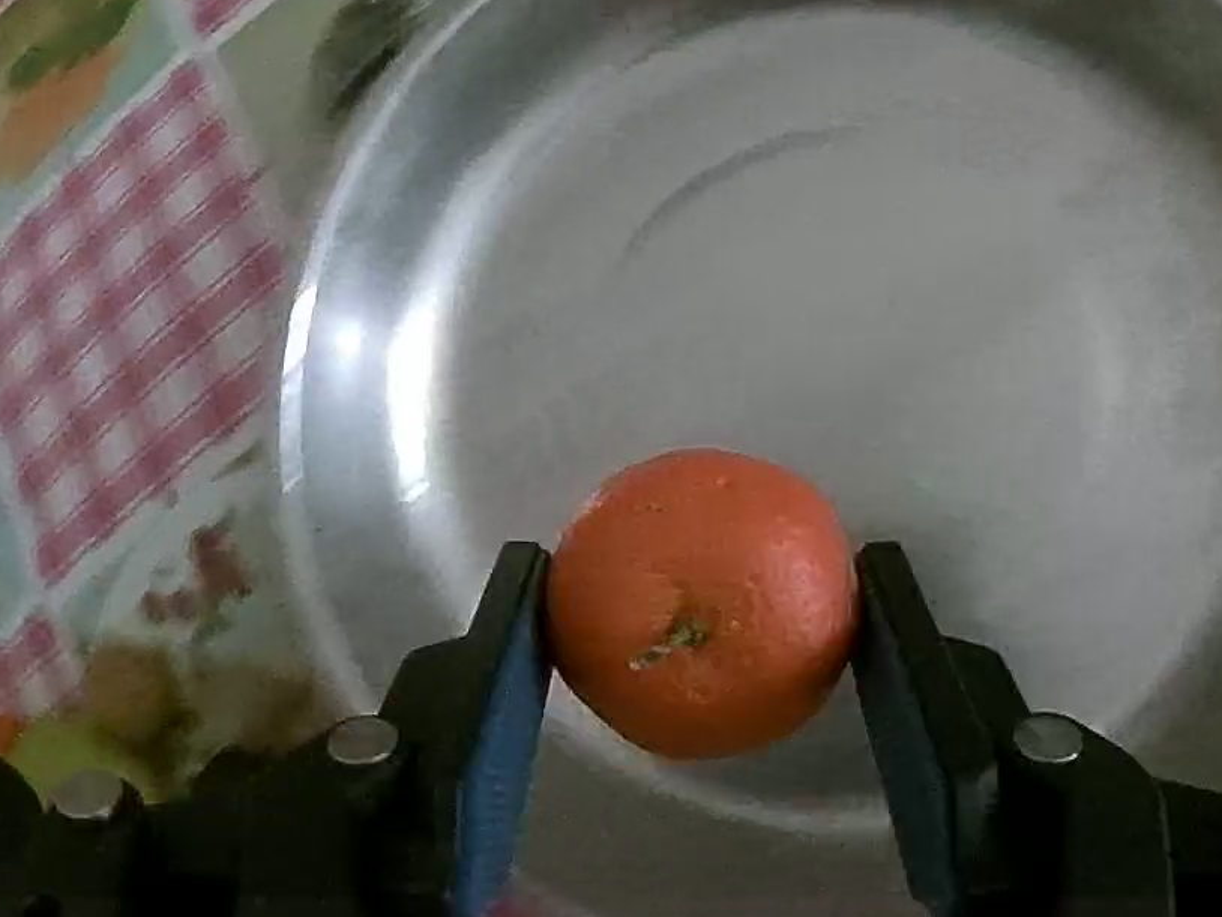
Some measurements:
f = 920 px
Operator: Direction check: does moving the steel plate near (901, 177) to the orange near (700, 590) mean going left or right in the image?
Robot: left
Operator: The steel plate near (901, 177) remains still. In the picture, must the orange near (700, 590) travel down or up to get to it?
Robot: up
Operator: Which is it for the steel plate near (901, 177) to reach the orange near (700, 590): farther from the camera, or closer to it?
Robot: closer
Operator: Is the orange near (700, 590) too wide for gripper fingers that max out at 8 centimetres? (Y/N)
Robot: N
